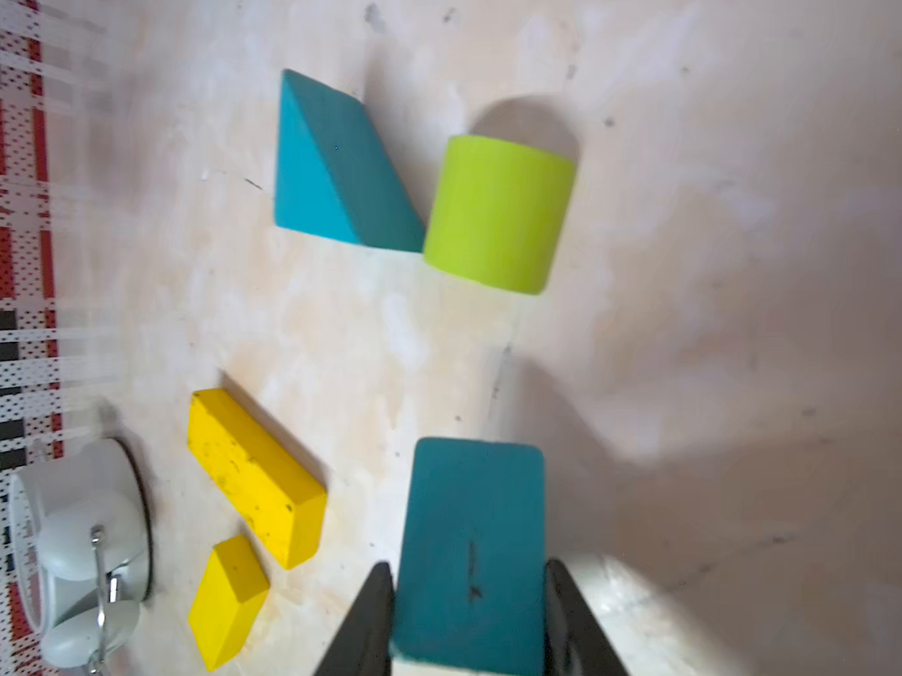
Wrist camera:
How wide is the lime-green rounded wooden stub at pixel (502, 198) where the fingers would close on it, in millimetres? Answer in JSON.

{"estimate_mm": 31}

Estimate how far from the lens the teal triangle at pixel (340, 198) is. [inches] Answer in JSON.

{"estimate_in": 4.3}

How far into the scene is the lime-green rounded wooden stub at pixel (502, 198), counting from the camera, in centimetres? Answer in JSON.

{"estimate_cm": 9.8}

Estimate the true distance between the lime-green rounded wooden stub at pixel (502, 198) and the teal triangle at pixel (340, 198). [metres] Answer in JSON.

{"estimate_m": 0.041}

